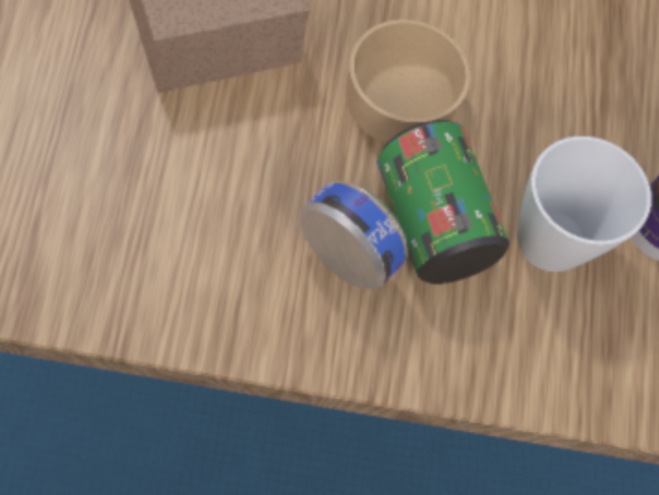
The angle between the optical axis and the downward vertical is 27 degrees.
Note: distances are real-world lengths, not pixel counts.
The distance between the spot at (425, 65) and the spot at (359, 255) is 9.0 inches.
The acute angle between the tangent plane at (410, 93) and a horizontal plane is 0 degrees.
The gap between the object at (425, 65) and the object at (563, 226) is 3.5 inches.
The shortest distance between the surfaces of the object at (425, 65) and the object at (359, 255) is 3.3 inches.
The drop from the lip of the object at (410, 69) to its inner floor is 1.3 inches.
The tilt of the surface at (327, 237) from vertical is 0 degrees.
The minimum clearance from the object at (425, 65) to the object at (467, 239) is 0.7 inches.
